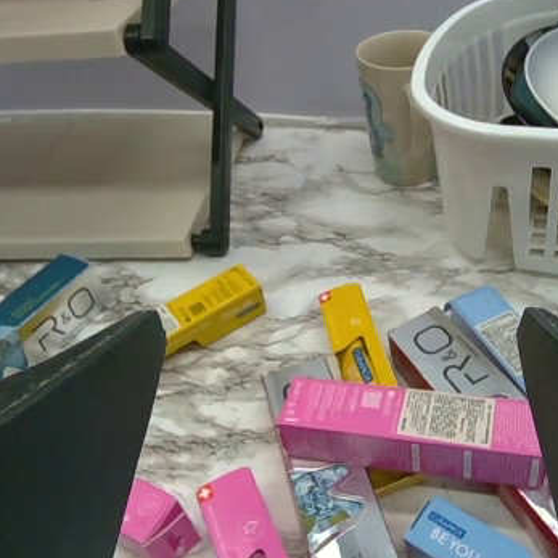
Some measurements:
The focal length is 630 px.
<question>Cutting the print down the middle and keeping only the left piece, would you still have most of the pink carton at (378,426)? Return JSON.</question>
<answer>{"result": "no"}</answer>
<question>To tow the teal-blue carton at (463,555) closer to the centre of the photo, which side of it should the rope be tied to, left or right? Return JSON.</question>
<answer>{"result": "left"}</answer>
